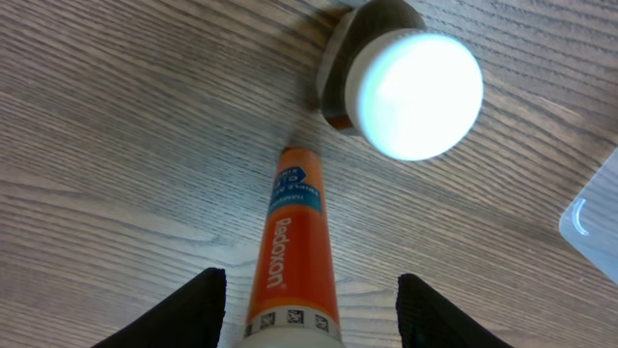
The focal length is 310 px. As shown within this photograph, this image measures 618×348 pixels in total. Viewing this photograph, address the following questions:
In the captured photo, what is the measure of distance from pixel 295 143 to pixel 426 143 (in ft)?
0.40

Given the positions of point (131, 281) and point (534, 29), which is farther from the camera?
point (131, 281)

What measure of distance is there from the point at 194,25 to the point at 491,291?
0.27 meters

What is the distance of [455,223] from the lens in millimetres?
215

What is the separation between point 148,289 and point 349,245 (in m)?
0.16

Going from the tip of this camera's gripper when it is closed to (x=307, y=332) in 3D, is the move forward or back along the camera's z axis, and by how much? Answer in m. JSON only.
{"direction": "back", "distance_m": 0.023}

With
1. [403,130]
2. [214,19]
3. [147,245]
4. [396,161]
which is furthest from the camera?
[147,245]

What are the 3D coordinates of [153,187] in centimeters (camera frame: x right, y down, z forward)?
(-10.1, 0.8, 20.1)

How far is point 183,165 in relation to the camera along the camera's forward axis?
0.641ft

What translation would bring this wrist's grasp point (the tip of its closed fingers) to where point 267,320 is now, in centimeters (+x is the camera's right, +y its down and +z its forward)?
(-0.9, 0.2, -1.9)

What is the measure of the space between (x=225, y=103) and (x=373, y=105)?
129 mm

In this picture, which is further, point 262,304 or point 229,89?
point 229,89

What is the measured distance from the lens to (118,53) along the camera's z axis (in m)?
0.17

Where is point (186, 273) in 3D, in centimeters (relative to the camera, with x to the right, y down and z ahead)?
(-9.1, 7.3, 23.1)

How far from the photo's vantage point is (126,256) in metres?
0.22

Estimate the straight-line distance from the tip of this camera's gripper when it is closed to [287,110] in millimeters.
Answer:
112

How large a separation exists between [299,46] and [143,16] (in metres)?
0.08

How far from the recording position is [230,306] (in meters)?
0.24

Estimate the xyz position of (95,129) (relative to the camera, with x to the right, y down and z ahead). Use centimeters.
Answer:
(-12.8, -2.7, 18.5)

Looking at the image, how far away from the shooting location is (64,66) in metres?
0.17

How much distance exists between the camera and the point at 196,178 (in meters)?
0.20

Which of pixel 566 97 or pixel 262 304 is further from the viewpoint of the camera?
pixel 566 97

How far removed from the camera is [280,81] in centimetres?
17.5

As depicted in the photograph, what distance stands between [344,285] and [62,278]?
0.21m

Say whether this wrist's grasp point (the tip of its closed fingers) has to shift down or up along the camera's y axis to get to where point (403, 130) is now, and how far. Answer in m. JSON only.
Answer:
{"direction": "up", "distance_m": 0.044}

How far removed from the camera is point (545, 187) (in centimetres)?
20.4

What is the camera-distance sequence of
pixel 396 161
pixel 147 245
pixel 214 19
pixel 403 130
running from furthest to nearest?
pixel 147 245 > pixel 396 161 > pixel 214 19 > pixel 403 130
